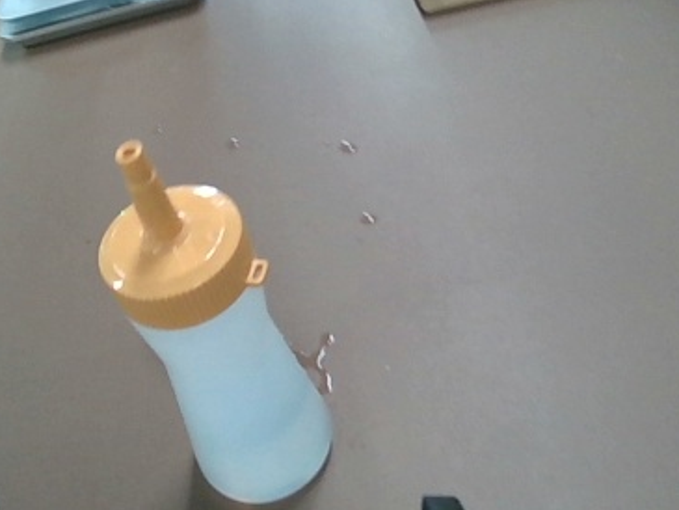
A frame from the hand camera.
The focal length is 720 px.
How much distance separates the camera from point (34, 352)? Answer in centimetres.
roughly 42.2 centimetres

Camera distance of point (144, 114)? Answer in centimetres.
roughly 56.2 centimetres

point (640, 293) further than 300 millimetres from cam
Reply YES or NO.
YES

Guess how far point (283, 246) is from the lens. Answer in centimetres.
roughly 45.1 centimetres

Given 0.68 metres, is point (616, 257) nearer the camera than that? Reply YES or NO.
YES

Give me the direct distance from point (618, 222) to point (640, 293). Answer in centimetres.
roughly 5.0 centimetres

